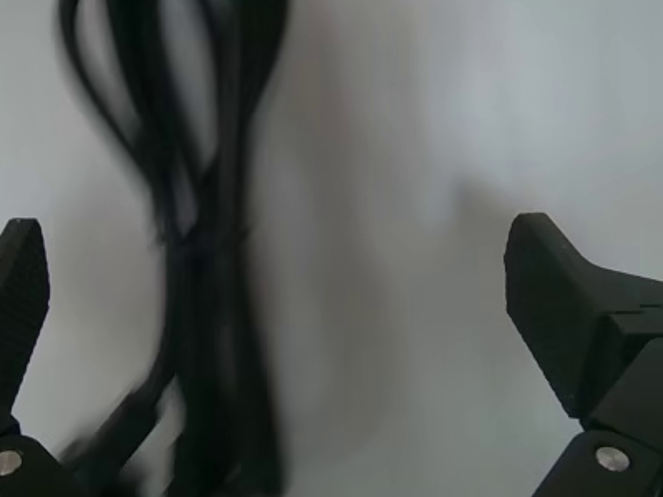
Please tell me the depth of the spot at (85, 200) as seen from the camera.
20.0 centimeters

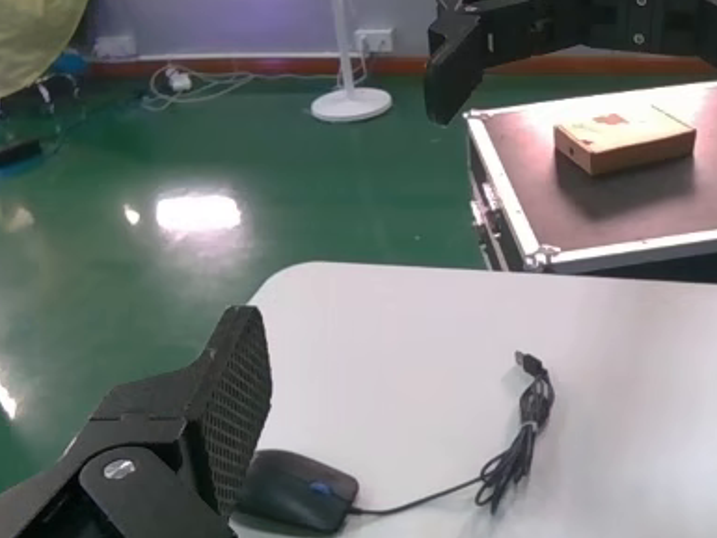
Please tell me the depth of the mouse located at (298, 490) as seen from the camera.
59.4 centimeters

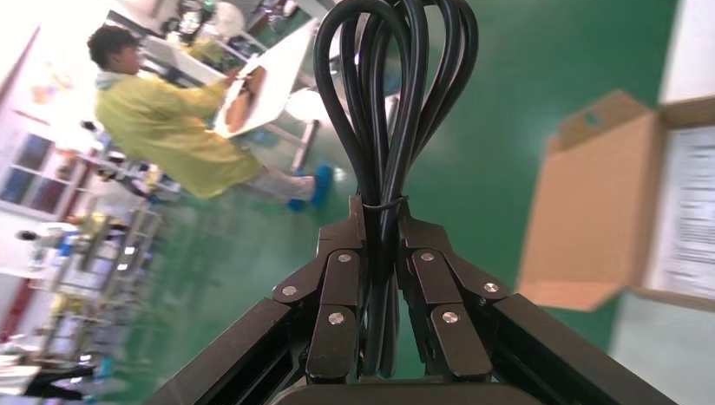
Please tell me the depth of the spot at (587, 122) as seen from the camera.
57.2 centimeters

